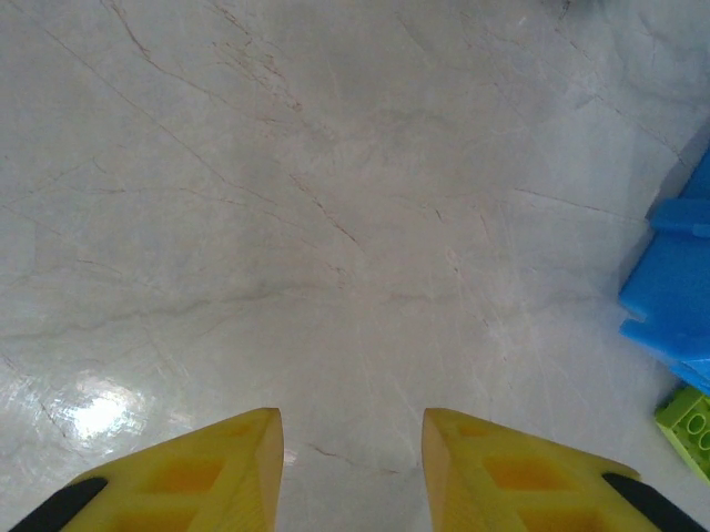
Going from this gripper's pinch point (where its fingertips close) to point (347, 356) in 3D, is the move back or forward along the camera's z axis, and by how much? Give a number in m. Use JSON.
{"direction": "forward", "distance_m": 0.107}

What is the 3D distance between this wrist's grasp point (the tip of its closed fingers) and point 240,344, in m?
0.105

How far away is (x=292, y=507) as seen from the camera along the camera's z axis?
0.207 m

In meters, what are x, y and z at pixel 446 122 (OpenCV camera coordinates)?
(0.043, -0.063, 0.190)

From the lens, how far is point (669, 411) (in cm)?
24.5

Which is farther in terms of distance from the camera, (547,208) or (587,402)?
(587,402)

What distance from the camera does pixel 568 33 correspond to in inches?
7.69

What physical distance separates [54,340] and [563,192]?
23.2cm

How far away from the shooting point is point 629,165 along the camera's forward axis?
0.216 metres

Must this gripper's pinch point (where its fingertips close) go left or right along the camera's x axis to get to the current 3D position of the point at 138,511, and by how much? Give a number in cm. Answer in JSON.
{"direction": "left", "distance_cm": 2.9}

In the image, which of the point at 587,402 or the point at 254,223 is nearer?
the point at 254,223

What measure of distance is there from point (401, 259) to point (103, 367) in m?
0.132

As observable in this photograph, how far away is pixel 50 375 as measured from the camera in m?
0.171

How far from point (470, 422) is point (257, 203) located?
0.413 ft

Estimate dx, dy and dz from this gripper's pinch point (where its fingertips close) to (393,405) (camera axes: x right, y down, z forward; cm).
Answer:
(2.1, 3.1, 11.7)

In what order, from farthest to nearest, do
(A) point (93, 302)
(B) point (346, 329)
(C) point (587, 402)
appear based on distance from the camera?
1. (C) point (587, 402)
2. (B) point (346, 329)
3. (A) point (93, 302)

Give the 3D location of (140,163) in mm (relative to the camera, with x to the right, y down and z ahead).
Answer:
(-79, -40, 164)

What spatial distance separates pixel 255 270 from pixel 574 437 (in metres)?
0.199

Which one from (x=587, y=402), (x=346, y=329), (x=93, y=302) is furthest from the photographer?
(x=587, y=402)

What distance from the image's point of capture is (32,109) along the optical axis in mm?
153

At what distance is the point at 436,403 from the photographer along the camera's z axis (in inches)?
8.49

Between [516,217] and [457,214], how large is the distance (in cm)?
3.1

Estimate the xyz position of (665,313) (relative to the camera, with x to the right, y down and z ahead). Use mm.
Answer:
(147, 21, 200)

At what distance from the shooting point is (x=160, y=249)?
172mm

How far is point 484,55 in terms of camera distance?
0.617 feet

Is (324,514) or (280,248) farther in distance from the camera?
(324,514)

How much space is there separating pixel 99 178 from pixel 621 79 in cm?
23.5
